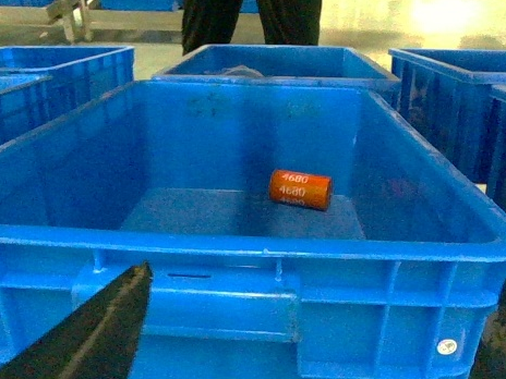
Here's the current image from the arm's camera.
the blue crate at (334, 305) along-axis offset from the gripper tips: 0.080 m
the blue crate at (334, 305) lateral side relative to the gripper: right
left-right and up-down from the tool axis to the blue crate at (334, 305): right: 0.022 m; down: 0.092 m
